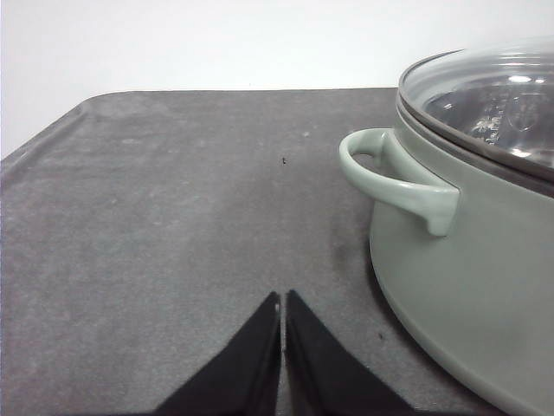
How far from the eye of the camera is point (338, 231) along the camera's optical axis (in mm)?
357

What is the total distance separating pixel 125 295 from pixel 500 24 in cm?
71.5

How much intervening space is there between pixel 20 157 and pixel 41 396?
36.9 cm

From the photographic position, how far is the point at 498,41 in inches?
26.91

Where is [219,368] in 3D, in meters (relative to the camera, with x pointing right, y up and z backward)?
(-0.014, -0.033, -0.082)

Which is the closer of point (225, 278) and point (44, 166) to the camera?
point (225, 278)

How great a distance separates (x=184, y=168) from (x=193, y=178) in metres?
0.028

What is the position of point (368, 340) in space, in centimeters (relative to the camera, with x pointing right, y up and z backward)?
(5.2, -8.6, -25.6)

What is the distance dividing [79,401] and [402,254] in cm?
20.1

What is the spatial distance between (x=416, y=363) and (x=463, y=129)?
175 mm

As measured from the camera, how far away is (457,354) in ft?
0.661

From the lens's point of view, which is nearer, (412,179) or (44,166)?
(412,179)

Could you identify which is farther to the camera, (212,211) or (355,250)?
(212,211)

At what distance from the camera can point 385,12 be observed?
2.154 feet

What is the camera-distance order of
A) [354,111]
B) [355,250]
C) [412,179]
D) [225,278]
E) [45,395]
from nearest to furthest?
1. [412,179]
2. [45,395]
3. [225,278]
4. [355,250]
5. [354,111]

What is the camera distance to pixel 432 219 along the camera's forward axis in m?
0.176

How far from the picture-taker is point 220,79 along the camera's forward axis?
0.713 metres

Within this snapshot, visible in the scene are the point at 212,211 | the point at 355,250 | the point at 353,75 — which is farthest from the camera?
the point at 353,75

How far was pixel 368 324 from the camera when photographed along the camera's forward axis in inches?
10.49

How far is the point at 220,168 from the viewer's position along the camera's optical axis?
0.465 m

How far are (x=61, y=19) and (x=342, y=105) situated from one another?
19.31 inches

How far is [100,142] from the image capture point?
0.534 m

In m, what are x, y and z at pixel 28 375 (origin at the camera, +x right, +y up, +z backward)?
(-0.157, -0.102, -0.239)
